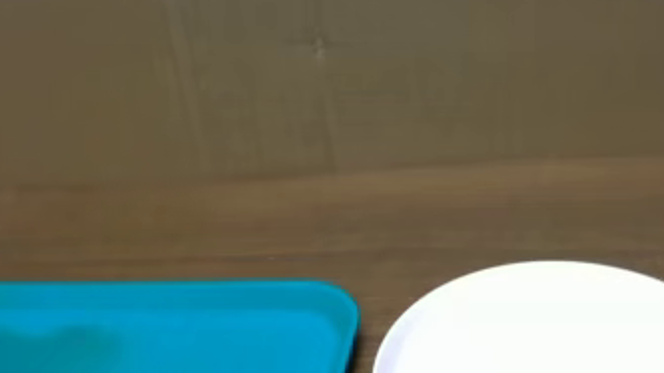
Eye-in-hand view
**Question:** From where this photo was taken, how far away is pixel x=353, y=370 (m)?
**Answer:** 0.378 m

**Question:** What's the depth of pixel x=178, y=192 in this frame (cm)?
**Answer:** 67.0 cm

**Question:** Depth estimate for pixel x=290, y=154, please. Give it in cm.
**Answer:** 66.2 cm

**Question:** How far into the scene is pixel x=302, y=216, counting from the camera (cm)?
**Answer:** 57.6 cm

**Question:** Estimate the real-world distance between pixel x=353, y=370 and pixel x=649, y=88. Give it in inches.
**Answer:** 14.5 in

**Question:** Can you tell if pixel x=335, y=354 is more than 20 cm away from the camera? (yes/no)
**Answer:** Yes

